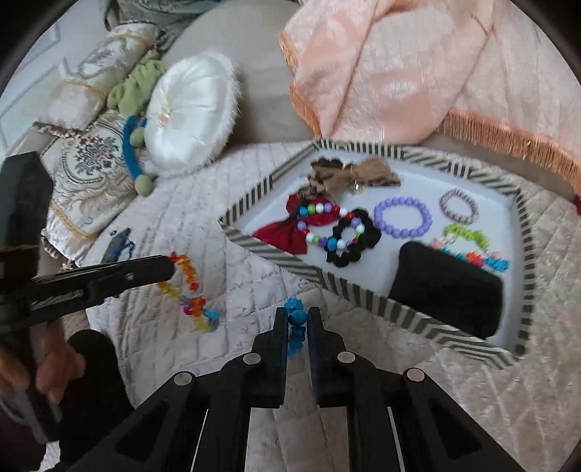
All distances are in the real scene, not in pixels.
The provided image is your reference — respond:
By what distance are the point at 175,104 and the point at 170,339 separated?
0.561 metres

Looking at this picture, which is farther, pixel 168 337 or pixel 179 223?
pixel 179 223

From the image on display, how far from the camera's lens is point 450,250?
0.607 ft

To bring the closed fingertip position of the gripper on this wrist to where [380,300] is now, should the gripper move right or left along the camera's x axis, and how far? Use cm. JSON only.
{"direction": "right", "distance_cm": 6.0}

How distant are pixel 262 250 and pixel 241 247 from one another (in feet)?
0.182

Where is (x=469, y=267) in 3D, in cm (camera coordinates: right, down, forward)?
(13.2, 0.7, 12.9)

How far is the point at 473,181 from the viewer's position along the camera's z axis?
21.3 cm

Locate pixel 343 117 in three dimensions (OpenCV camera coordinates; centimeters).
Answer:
(10.3, -28.3, 38.0)

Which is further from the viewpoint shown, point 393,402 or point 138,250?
point 138,250

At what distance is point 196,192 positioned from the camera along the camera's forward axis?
16.73 inches

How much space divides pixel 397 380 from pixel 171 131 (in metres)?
0.639

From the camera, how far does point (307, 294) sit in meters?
0.204

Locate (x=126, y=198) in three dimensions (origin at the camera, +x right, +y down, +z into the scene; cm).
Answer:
(-52.9, -19.1, 55.4)

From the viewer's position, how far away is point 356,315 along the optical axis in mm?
178

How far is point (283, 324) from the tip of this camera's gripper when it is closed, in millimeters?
25

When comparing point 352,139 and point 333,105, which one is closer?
point 333,105

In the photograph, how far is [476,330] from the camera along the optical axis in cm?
11.8

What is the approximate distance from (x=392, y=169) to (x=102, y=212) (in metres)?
0.759

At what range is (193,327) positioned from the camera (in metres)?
0.208

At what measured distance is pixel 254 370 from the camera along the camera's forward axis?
7.4cm

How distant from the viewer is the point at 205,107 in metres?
0.402

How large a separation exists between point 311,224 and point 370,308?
121 millimetres

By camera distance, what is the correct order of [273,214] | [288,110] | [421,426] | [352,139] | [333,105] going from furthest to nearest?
[288,110]
[352,139]
[333,105]
[273,214]
[421,426]

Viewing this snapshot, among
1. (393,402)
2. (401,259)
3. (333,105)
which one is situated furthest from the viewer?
(333,105)

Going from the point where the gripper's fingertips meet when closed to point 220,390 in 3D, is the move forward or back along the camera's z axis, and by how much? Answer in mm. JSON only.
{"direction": "back", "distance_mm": 68}

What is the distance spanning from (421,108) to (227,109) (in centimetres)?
40.4

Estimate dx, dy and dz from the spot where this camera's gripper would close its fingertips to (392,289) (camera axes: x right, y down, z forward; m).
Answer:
(0.077, -0.012, 0.034)
